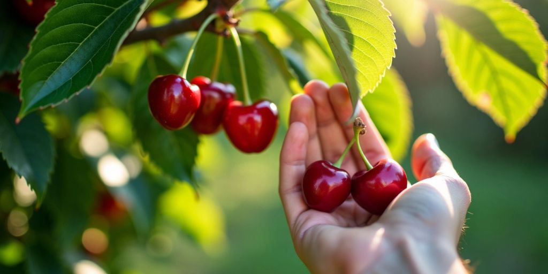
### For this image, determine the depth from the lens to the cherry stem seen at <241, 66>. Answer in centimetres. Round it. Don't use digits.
Thirty-four centimetres

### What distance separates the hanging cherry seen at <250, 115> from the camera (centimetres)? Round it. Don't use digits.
Thirty-three centimetres

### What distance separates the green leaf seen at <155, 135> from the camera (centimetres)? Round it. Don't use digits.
Thirty-six centimetres

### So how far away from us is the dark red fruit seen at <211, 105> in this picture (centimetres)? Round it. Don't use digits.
Thirty-three centimetres

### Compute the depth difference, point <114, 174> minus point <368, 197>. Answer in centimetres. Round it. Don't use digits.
Ten centimetres

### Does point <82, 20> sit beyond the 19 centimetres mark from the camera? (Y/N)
Y

